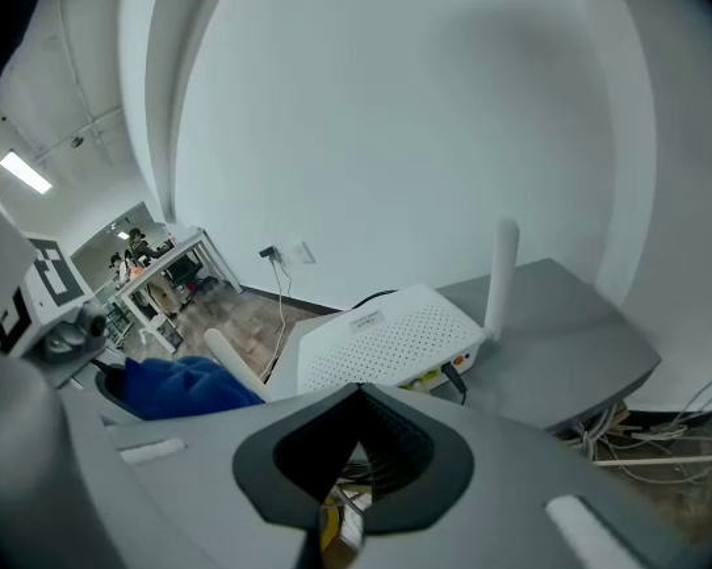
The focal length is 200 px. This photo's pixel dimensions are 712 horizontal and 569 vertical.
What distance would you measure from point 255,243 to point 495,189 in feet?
3.345

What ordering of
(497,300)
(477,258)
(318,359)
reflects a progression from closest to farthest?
(497,300) < (318,359) < (477,258)

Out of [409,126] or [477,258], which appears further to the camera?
[477,258]

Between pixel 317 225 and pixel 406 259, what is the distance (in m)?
0.303

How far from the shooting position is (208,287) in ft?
7.992

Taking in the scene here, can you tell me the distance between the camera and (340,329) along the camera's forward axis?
0.748 ft

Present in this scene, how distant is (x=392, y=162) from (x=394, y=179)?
35mm

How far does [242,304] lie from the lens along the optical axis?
5.135ft

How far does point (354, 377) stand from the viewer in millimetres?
165

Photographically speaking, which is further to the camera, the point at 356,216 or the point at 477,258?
the point at 356,216

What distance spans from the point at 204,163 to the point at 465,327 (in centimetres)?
130.5

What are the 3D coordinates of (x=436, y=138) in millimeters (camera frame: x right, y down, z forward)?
(135, -251, 281)

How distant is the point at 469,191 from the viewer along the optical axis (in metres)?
0.304

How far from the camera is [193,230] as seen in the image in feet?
4.891

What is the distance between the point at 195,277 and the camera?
8.245 ft

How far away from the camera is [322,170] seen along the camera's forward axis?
0.467 meters

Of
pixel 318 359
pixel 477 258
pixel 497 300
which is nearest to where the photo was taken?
pixel 497 300

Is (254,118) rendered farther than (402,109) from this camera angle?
Yes

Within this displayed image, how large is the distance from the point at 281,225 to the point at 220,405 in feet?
2.326

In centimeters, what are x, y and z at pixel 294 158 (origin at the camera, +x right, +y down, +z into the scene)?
(-17.2, -35.1, 49.2)

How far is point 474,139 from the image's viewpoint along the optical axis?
0.246 m

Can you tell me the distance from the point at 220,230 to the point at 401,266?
1301 mm

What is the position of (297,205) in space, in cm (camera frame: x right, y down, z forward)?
(-18.9, -25.3, 60.5)
